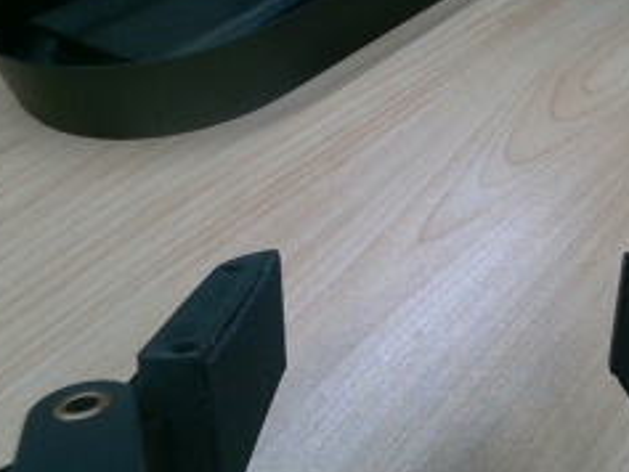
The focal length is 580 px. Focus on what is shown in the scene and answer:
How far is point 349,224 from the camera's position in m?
0.185

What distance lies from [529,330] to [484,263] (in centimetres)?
2.6

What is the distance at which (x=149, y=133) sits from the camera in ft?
0.759

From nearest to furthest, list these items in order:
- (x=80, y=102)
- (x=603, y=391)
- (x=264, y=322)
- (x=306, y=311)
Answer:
(x=264, y=322) < (x=603, y=391) < (x=306, y=311) < (x=80, y=102)

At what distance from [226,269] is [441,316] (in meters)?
0.079

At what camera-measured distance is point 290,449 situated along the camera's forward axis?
13.9 centimetres

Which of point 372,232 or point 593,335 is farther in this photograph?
point 372,232

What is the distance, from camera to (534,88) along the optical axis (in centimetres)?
21.7

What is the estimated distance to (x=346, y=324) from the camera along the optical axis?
16.0cm

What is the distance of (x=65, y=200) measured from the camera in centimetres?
21.7

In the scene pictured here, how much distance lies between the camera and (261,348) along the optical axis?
0.299 ft

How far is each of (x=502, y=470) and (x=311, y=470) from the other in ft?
0.146

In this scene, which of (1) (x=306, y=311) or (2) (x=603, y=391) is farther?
(1) (x=306, y=311)

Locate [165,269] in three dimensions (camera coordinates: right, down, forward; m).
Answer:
(-0.045, 0.010, 0.186)

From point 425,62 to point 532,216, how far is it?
97mm

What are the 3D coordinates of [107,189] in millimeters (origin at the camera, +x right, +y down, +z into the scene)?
(-72, -16, 217)

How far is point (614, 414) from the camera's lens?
12.8 cm

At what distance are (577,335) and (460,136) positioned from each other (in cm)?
8.9

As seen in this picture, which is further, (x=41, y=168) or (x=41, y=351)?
(x=41, y=168)

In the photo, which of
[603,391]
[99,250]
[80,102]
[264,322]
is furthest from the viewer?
[80,102]

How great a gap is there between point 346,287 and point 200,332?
96 mm

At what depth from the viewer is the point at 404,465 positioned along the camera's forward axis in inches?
5.14

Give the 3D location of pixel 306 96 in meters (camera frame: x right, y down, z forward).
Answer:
(-0.002, -0.056, 0.237)
